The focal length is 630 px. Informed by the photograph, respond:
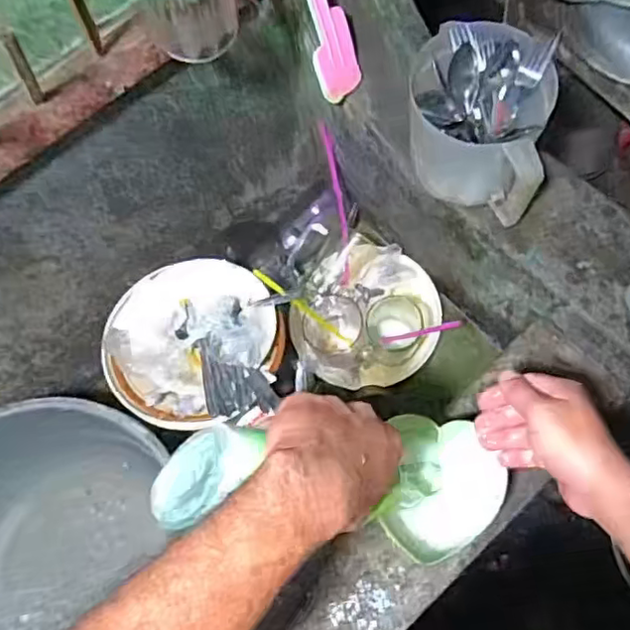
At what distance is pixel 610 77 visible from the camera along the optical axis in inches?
42.93

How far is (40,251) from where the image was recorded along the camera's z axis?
28.07 inches

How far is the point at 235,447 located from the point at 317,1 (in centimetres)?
46.0

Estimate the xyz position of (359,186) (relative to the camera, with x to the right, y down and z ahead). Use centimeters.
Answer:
(6.5, -18.4, 89.7)

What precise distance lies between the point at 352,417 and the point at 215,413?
36.4cm

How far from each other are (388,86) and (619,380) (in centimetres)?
43.4

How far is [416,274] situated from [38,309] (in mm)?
516

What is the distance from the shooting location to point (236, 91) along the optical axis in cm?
74.3

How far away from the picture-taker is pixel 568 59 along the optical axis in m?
1.187

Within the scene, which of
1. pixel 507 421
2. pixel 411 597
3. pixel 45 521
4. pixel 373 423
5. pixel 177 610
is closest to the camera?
pixel 177 610

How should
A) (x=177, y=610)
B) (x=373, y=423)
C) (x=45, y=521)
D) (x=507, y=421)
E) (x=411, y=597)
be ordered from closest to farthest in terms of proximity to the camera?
1. (x=177, y=610)
2. (x=373, y=423)
3. (x=507, y=421)
4. (x=411, y=597)
5. (x=45, y=521)

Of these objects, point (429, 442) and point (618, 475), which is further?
point (429, 442)

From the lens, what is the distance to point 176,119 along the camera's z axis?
70.5 cm

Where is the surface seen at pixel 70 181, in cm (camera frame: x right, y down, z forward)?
(-24.5, -13.6, 66.6)

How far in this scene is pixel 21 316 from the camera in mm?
777

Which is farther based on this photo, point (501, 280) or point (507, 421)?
point (501, 280)

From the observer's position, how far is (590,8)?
1050 millimetres

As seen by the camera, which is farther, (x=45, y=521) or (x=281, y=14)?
(x=45, y=521)

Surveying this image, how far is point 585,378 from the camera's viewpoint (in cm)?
69.5

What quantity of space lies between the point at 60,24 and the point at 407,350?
55.8 cm

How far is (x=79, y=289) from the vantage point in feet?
2.646

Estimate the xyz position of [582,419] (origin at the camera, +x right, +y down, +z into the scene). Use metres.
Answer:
(0.203, 0.079, 0.460)

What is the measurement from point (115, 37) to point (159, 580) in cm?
45.0
